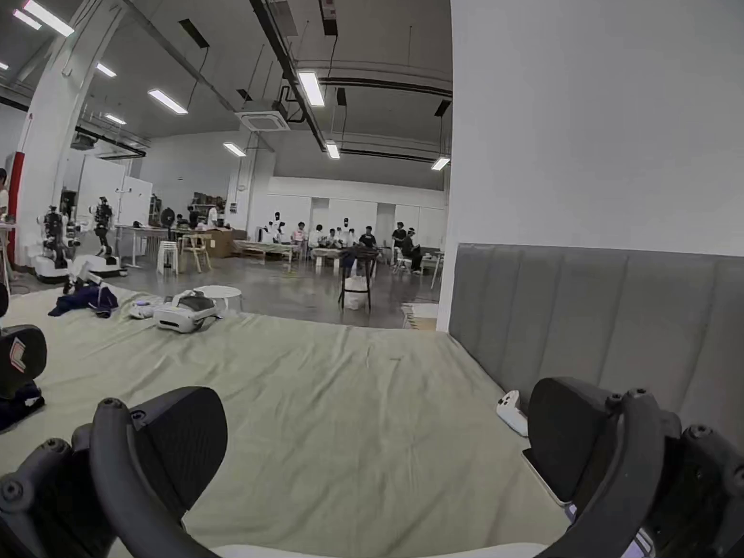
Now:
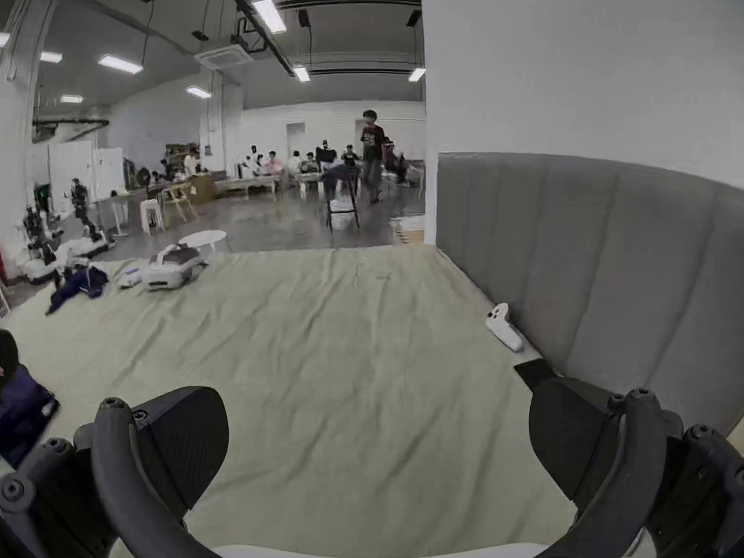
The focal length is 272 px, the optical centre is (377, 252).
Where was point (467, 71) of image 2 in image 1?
[492, 166]
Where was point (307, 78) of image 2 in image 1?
[337, 156]
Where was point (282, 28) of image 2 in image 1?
[321, 103]
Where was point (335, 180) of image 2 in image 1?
[352, 259]
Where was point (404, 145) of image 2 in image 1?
[421, 233]
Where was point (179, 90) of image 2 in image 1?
[217, 143]
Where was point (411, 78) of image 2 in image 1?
[435, 167]
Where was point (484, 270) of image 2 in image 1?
[497, 359]
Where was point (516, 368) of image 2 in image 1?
[524, 452]
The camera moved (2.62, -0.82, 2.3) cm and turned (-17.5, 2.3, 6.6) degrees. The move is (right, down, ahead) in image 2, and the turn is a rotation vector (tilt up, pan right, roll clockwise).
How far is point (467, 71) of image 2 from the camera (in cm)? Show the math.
In image 1: (492, 166)
Lens distortion: too large to triangulate
Depth by eye ≈ 77.4 cm
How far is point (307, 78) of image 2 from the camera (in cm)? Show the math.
In image 1: (337, 156)
Lens distortion: too large to triangulate
Depth by eye ≈ 613.1 cm
